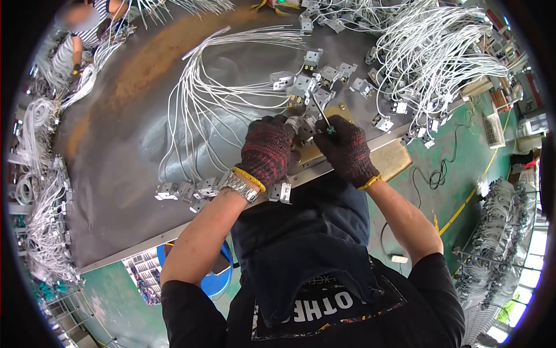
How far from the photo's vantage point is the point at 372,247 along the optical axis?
3.818 feet

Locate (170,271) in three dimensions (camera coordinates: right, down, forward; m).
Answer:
(-0.168, 0.141, 0.203)

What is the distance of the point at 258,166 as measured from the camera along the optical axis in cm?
26.4

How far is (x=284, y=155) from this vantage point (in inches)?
11.12

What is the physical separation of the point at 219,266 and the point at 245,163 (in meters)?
0.443

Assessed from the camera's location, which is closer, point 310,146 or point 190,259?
point 190,259

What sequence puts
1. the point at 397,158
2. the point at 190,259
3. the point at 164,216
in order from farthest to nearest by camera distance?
the point at 397,158, the point at 164,216, the point at 190,259

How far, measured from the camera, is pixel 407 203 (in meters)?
0.271

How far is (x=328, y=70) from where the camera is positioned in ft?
1.075

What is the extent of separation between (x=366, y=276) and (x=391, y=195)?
145 mm

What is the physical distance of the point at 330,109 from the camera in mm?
390

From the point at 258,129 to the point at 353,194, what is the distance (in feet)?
1.015

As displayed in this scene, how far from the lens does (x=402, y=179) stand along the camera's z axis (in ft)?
3.720

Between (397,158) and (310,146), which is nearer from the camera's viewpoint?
(310,146)

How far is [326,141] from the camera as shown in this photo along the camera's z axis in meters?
0.301

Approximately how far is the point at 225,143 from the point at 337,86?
31.3cm

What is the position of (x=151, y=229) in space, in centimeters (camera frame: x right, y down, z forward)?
(-34.1, 13.4, 36.1)

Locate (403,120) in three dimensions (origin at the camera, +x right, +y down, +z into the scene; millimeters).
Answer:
(345, -164, 402)

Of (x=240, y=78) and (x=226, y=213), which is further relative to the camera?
(x=240, y=78)

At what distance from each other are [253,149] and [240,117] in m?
0.146

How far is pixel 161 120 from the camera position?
0.379 meters

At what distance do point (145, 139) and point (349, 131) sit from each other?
1.630 feet

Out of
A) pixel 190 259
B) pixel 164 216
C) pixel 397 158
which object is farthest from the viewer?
pixel 397 158
